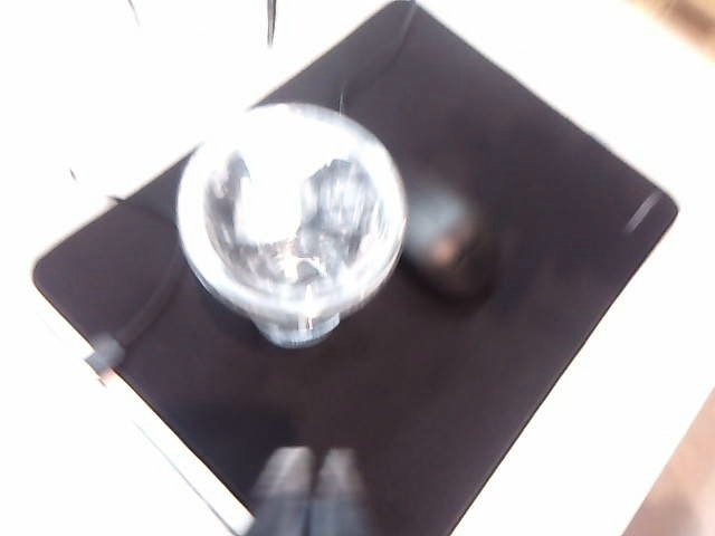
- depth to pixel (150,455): 25.2 centimetres
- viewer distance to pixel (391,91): 37.5 centimetres
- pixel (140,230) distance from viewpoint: 30.9 centimetres
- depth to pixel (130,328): 28.6 centimetres
